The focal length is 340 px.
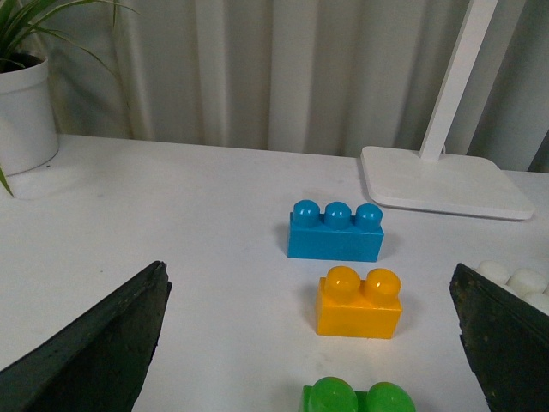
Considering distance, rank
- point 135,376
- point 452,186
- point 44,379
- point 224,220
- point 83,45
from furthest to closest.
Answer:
point 83,45, point 452,186, point 224,220, point 135,376, point 44,379

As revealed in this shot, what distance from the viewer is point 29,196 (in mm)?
453

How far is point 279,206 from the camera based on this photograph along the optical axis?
468 millimetres

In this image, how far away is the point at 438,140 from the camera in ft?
1.798

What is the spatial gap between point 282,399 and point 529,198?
19.84 inches

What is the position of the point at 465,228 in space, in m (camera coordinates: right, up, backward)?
(0.251, -0.023, -0.447)

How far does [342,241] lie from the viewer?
1.189 ft

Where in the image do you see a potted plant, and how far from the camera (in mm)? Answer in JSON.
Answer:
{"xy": [24, 99], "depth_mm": 460}

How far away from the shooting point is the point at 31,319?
0.296 metres

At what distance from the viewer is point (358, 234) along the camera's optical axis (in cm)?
35.6

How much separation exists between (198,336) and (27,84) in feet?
1.368

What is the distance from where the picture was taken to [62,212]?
42.8cm

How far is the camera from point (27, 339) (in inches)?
11.01

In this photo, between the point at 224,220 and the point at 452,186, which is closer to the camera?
the point at 224,220

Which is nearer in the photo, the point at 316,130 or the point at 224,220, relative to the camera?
the point at 224,220

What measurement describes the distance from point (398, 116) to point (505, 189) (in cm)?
21.1

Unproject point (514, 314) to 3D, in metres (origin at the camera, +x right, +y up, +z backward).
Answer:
(0.055, -0.024, -0.078)

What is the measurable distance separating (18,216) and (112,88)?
1.108 feet
